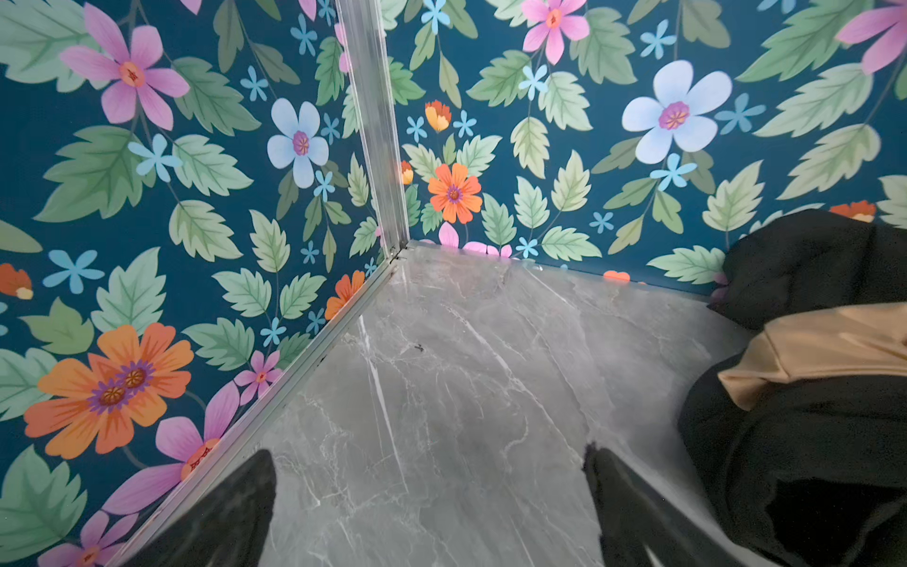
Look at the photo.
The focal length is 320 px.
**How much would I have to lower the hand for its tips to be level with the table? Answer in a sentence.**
The tool tip's height over the table is 17.0 centimetres.

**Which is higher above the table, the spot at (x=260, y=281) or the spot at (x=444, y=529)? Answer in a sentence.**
The one that's higher is the spot at (x=260, y=281).

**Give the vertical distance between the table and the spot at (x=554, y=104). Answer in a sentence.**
Measured up from the table, the spot at (x=554, y=104) is at 18.5 centimetres.

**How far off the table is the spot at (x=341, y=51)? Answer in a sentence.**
The spot at (x=341, y=51) is 24.3 centimetres above the table.

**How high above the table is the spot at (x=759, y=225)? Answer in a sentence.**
The spot at (x=759, y=225) is 8.0 centimetres above the table.

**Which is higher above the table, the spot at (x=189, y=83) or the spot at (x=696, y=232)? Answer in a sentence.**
The one that's higher is the spot at (x=189, y=83).

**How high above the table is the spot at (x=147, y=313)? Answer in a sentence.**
Measured up from the table, the spot at (x=147, y=313) is at 10.4 centimetres.

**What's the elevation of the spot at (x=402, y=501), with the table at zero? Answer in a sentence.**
Relative to the table, the height of the spot at (x=402, y=501) is 0.0 centimetres.

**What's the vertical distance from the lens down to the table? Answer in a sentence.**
The lens's height over the table is 26.9 centimetres.

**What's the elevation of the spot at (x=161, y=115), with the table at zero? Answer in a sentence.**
Measured up from the table, the spot at (x=161, y=115) is at 22.6 centimetres.

